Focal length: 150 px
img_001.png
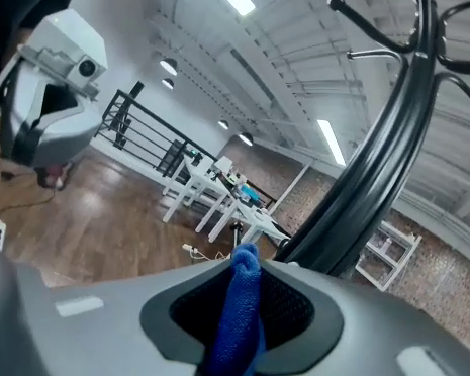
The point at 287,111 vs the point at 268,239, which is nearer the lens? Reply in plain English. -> In the comparison between the point at 287,111 and the point at 268,239, the closer to the camera is the point at 287,111.
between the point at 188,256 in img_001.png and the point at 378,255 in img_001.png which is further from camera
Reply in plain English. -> Of the two, the point at 188,256 in img_001.png and the point at 378,255 in img_001.png, the farther is the point at 378,255 in img_001.png.
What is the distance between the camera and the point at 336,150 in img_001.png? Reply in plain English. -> In camera coordinates, the point at 336,150 in img_001.png has a depth of 7.5 ft.
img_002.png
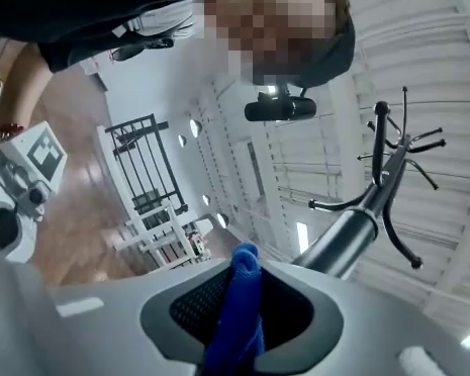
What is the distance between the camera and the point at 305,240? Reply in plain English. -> Measured from the camera, the point at 305,240 is 8.2 ft away.
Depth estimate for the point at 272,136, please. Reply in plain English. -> The point at 272,136 sits 9.6 ft from the camera.
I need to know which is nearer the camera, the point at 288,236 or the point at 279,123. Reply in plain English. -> The nearer to the camera, of the point at 288,236 and the point at 279,123, is the point at 279,123.
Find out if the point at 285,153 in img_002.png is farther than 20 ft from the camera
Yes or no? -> no
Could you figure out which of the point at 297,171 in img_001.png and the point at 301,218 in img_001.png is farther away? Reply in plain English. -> Between the point at 297,171 in img_001.png and the point at 301,218 in img_001.png, the one lying at greater depth is the point at 297,171 in img_001.png.
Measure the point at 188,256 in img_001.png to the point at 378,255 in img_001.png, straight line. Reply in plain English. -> From the point at 188,256 in img_001.png to the point at 378,255 in img_001.png it is 10.5 ft.
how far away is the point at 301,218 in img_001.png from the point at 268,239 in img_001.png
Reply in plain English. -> The direct distance between the point at 268,239 in img_001.png and the point at 301,218 in img_001.png works out to 3.5 ft.
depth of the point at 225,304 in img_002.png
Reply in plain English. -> The camera's distance to the point at 225,304 in img_002.png comes out to 0.3 ft.
